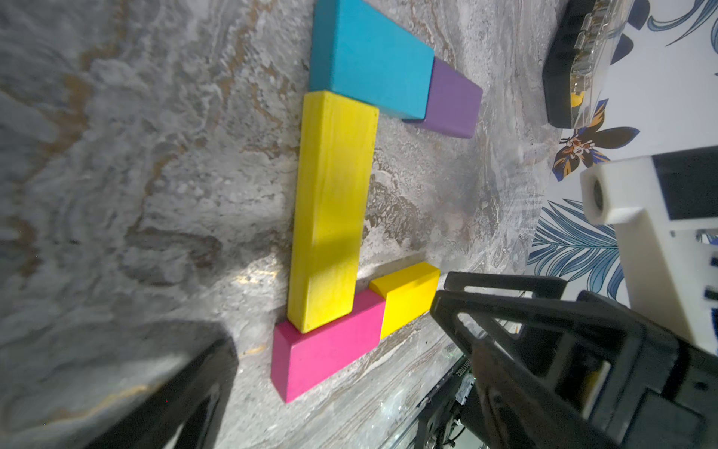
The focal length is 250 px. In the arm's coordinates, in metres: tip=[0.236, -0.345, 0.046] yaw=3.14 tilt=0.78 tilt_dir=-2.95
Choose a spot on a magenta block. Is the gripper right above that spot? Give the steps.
Magenta block: at (330, 345)
Going straight down, the gripper lands at: (321, 325)
Gap right in the picture ≈ 0.004 m
Gap up in the picture ≈ -0.013 m
Picture right, in the arm's axes = (cos(yaw), sin(yaw)) = (cos(3.14), sin(3.14)) = (-1.000, 0.002)
Picture up, in the arm's axes = (-sin(yaw), cos(yaw)) = (-0.002, -1.000)
Move = gap right × picture right + gap up × picture up = 0.004 × (-1.000, 0.002) + (-0.013) × (-0.002, -1.000) = (-0.004, 0.013) m
Target = tip + move = (0.236, -0.345) + (-0.004, 0.013) = (0.232, -0.332) m
Length of the move = √((-0.004)² + 0.013²) = 0.014 m
Lined up (within 0.02 m)? 0.014 < 0.02, so yes
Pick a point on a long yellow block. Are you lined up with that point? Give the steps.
Long yellow block: at (330, 210)
Going straight down, the gripper lands at: (321, 325)
Gap right in the picture ≈ 0.007 m
Gap up in the picture ≈ 0.048 m
Picture right, in the arm's axes = (cos(yaw), sin(yaw)) = (cos(3.14), sin(3.14)) = (-1.000, 0.002)
Picture up, in the arm's axes = (-sin(yaw), cos(yaw)) = (-0.002, -1.000)
Move = gap right × picture right + gap up × picture up = 0.007 × (-1.000, 0.002) + 0.048 × (-0.002, -1.000) = (-0.007, -0.048) m
Target = tip + move = (0.236, -0.345) + (-0.007, -0.048) = (0.229, -0.393) m
Length of the move = √((-0.007)² + (-0.048)²) = 0.049 m
Lined up (within 0.02 m)? 0.049 ≥ 0.02, so no
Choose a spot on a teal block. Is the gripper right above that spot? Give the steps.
Teal block: at (369, 54)
Going straight down, the gripper lands at: (321, 325)
Gap right in the picture ≈ 0.026 m
Gap up in the picture ≈ 0.100 m
Picture right, in the arm's axes = (cos(yaw), sin(yaw)) = (cos(3.14), sin(3.14)) = (-1.000, 0.002)
Picture up, in the arm's axes = (-sin(yaw), cos(yaw)) = (-0.002, -1.000)
Move = gap right × picture right + gap up × picture up = 0.026 × (-1.000, 0.002) + 0.100 × (-0.002, -1.000) = (-0.026, -0.100) m
Target = tip + move = (0.236, -0.345) + (-0.026, -0.100) = (0.210, -0.445) m
Length of the move = √((-0.026)² + (-0.100)²) = 0.103 m
Lined up (within 0.02 m)? 0.103 ≥ 0.02, so no
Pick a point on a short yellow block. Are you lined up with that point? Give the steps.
Short yellow block: at (408, 299)
Going straight down, the gripper lands at: (321, 325)
Gap right in the picture ≈ 0.066 m
Gap up in the picture ≈ -0.022 m (measured in the arm's xy plane; from this camera angle, the point appears above the landing spot)
Picture right, in the arm's axes = (cos(yaw), sin(yaw)) = (cos(3.14), sin(3.14)) = (-1.000, 0.002)
Picture up, in the arm's axes = (-sin(yaw), cos(yaw)) = (-0.002, -1.000)
Move = gap right × picture right + gap up × picture up = 0.066 × (-1.000, 0.002) + (-0.022) × (-0.002, -1.000) = (-0.066, 0.022) m
Target = tip + move = (0.236, -0.345) + (-0.066, 0.022) = (0.170, -0.323) m
Length of the move = √((-0.066)² + 0.022²) = 0.070 m
Lined up (within 0.02 m)? 0.070 ≥ 0.02, so no
